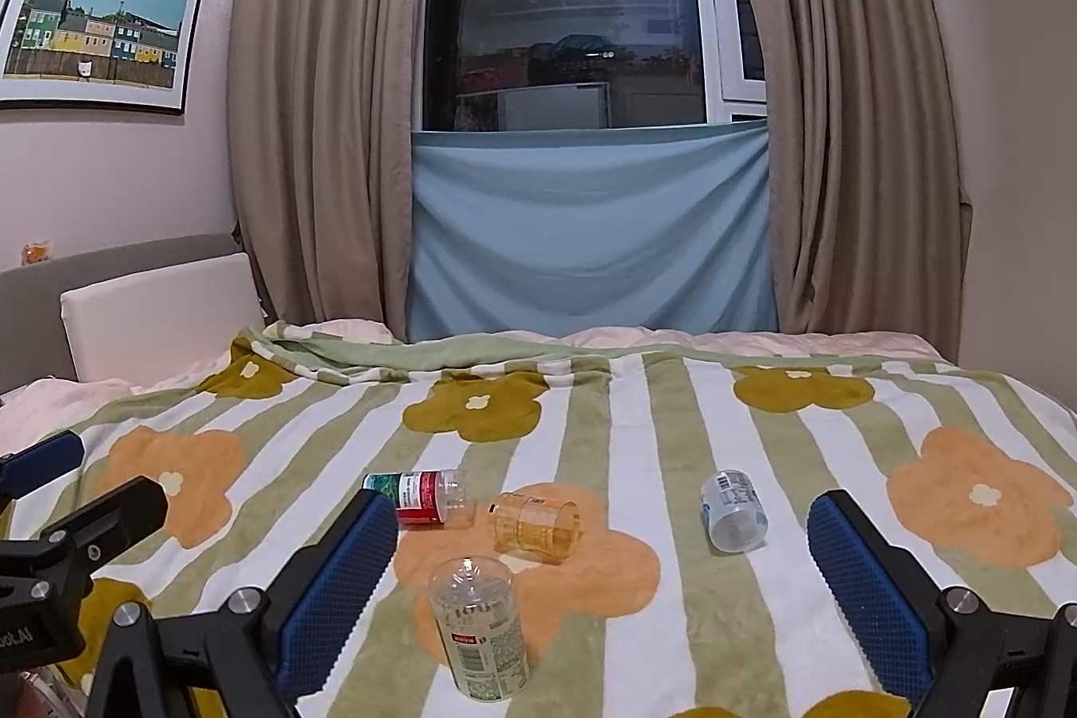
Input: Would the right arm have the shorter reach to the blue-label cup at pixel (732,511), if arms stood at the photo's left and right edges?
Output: yes
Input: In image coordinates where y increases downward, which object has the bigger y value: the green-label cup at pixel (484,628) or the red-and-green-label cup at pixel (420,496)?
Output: the green-label cup
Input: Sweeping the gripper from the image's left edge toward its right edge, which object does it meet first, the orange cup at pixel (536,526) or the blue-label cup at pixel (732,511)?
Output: the orange cup
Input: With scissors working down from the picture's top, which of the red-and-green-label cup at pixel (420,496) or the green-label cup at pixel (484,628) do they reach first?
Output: the red-and-green-label cup
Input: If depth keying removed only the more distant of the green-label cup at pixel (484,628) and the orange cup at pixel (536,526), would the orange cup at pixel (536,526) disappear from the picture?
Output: yes
